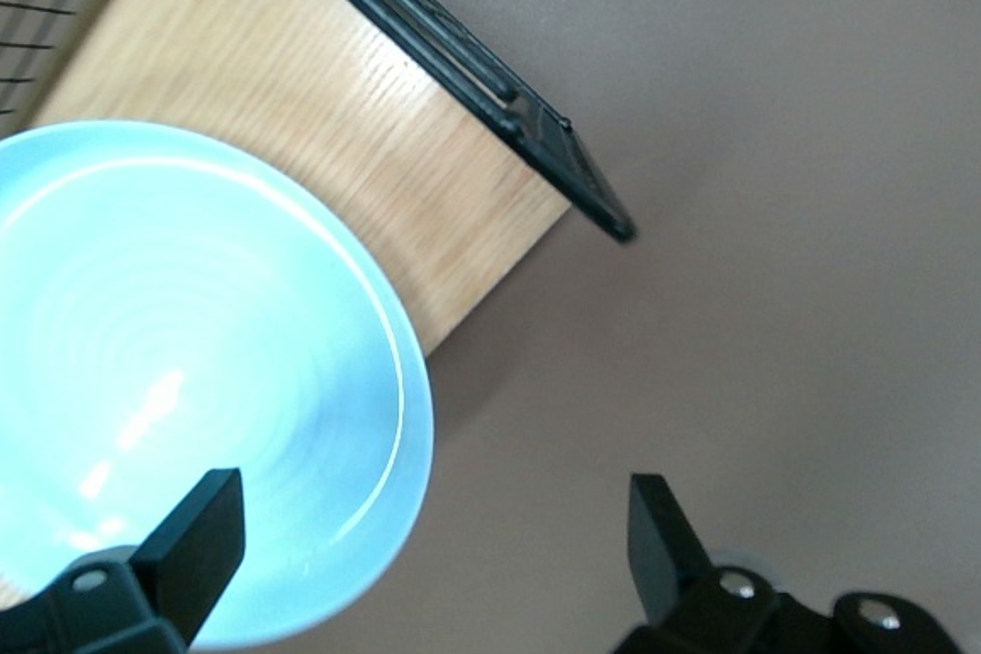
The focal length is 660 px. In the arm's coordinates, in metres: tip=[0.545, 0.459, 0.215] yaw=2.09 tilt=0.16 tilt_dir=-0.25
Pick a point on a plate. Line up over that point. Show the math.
Plate: pixel (160, 315)
Spot straight below the gripper: (507, 263)
Error right in the picture ≈ -0.105 m
Error up in the picture ≈ 0.024 m, ignoring height (the point only appears below the landing spot because of the viewpoint)
Picture right, in the arm's axes = (cos(yaw), sin(yaw)) = (cos(2.09), sin(2.09)) = (-0.496, 0.868)
Picture up, in the arm's axes = (-sin(yaw), cos(yaw)) = (-0.868, -0.496)
Move = error right × picture right + error up × picture up = -0.105 × (-0.496, 0.868) + 0.024 × (-0.868, -0.496) = (0.031, -0.103) m
New position = tip + move = (0.545, 0.459) + (0.031, -0.103) = (0.576, 0.356) m
Length of the move = √(0.031² + (-0.103)²) = 0.108 m
Lined up to begin with (within 0.02 m)? 0.108 ≥ 0.02, so no
